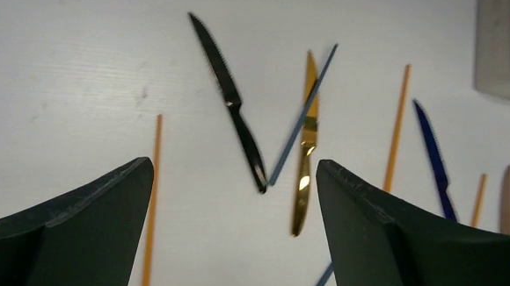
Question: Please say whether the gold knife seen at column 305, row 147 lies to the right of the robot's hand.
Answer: yes

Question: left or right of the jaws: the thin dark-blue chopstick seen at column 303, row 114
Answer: right

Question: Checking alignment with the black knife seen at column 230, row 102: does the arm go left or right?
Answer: left

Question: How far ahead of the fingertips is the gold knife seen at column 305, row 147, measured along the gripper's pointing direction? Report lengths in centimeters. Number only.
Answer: 15.1

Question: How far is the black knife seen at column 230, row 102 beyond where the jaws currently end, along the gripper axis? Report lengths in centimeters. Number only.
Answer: 18.0

